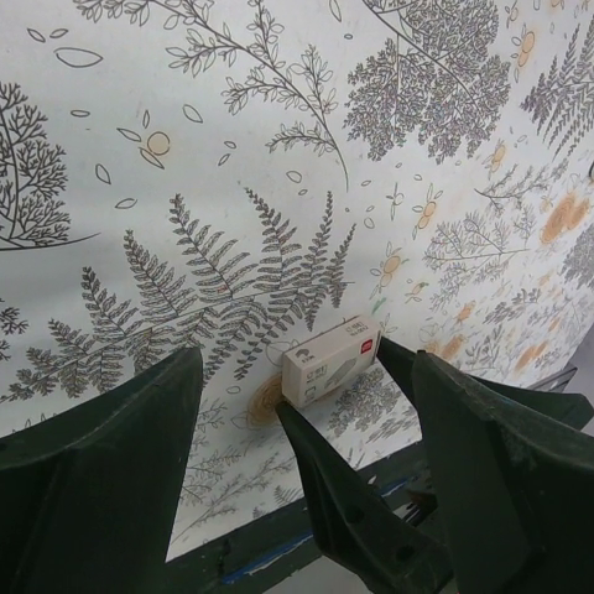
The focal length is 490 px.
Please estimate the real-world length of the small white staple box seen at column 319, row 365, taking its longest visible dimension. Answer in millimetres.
approximately 61 millimetres
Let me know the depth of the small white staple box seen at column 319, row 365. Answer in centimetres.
approximately 24.9 centimetres
